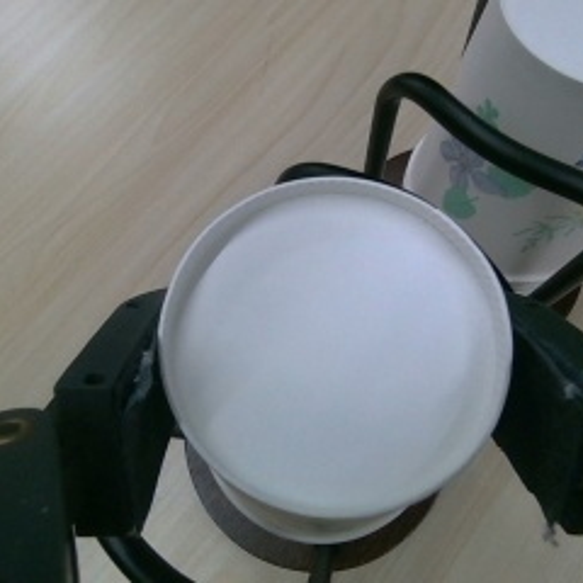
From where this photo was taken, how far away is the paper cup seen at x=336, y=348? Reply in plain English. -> Close to 83 millimeters.
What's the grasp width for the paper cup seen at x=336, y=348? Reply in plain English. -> My estimate is 54 millimeters.
